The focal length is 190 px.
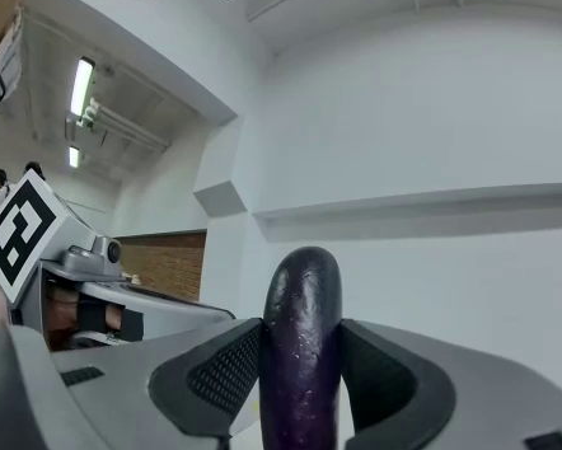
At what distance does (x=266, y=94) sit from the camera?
145.8 cm

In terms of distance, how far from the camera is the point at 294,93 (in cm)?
124.8

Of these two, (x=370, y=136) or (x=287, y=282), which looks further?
(x=370, y=136)

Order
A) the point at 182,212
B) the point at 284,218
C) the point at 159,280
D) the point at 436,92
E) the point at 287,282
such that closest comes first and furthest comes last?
the point at 287,282 → the point at 436,92 → the point at 284,218 → the point at 182,212 → the point at 159,280

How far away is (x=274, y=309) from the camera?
10.3 cm

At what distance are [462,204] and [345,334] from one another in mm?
951

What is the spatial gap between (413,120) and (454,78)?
0.381 metres

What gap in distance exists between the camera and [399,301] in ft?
2.356

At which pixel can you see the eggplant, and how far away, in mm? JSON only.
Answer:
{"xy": [301, 374], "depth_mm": 84}

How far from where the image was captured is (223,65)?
3.719 ft

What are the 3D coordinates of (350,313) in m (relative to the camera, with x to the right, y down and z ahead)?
(0.329, 0.432, 0.841)

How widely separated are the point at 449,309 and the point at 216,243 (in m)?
1.348

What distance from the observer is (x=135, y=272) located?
9.681 feet

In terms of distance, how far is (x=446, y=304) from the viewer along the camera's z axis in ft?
1.945

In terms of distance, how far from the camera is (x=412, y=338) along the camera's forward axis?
0.066m

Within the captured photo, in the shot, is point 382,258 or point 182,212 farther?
point 182,212

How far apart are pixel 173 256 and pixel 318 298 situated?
2.412 metres

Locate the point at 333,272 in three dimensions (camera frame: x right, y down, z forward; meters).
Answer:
(0.032, 0.029, 0.111)
